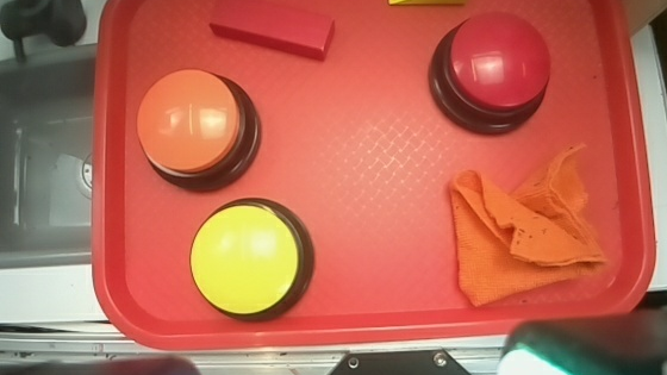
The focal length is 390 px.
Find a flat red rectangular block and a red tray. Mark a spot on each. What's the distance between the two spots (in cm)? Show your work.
Flat red rectangular block: pixel (272, 25), depth ≈ 29.7 cm
Red tray: pixel (371, 154), depth ≈ 30.3 cm
Gap in the image plane ≈ 12.6 cm
Depth gap = 30.3 - 29.7 = 0.6 cm
Straight-line distance = √(gap in the image plane² + depth gap²) = √(12.6² + 0.6²) = 12.6 cm
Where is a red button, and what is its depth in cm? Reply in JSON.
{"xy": [491, 68], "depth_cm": 26.7}
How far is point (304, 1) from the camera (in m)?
0.31
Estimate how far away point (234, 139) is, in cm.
27.0
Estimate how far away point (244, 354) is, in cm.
29.8
